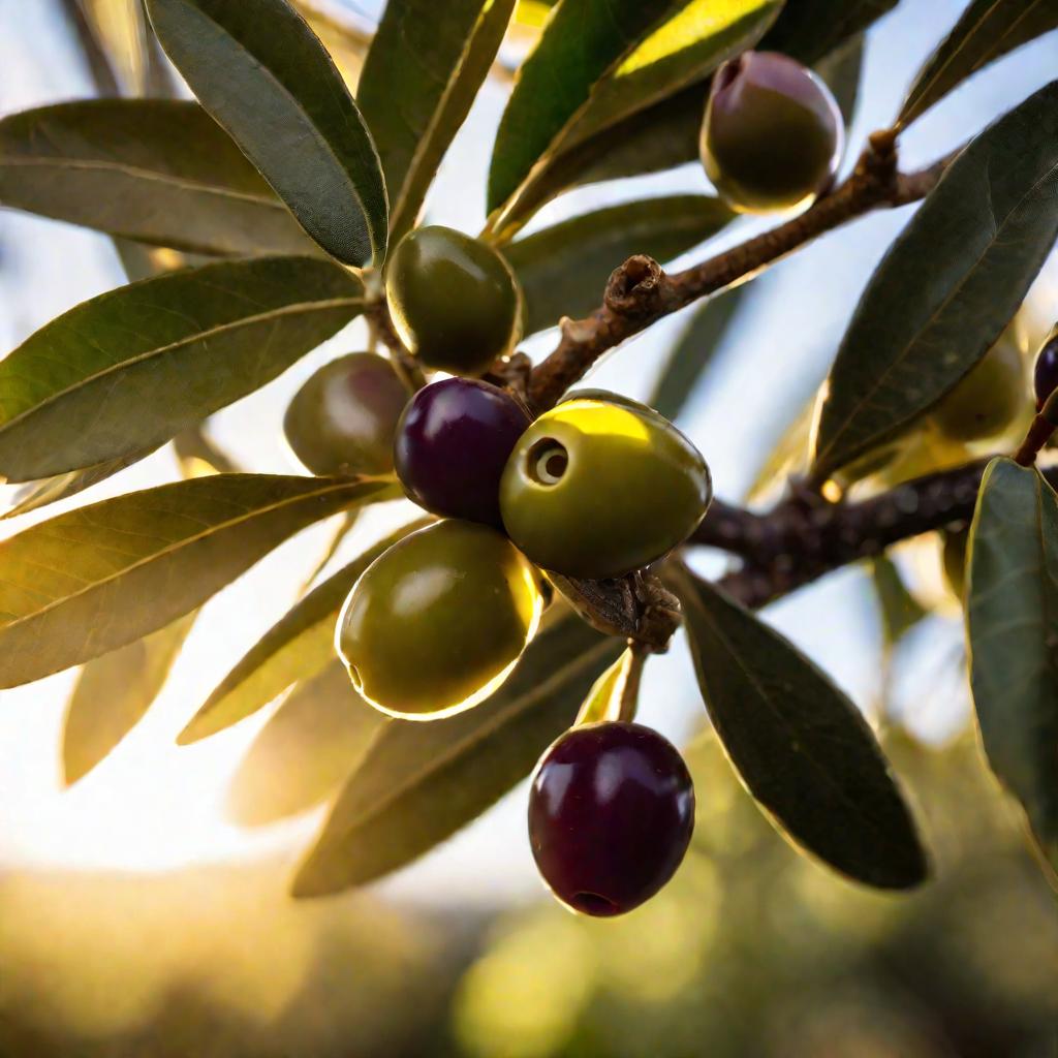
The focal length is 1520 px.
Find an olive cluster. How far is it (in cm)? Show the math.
Pixel: (507, 549)
Opposite edges: (406, 237), (623, 909)
Size in the image = sqrt((623 - 406)**2 + (909 - 237)**2) = 706 px
Actual size ~ 7.3 cm
Distance = focal length * actual size / size in the image = 1520 * 7.3 / 706 = 15.7 cm
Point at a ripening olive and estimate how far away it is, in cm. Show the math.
Pixel: (601, 488)
Opposite edges: (499, 502), (707, 471)
Size in the image = sqrt((707 - 499)**2 + (502 - 471)**2) = 210 px
Actual size ~ 2.0 cm
Distance = focal length * actual size / size in the image = 1520 * 2.0 / 210 = 14.5 cm
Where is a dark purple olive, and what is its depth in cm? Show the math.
Pixel: (610, 816)
Opposite edges: (592, 913), (626, 724)
Size in the image = sqrt((626 - 592)**2 + (913 - 724)**2) = 192 px
Actual size ~ 2.0 cm
Distance = focal length * actual size / size in the image = 1520 * 2.0 / 192 = 15.8 cm
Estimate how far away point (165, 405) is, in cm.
16.6
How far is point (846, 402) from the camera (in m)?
0.191
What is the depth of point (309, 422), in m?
0.192
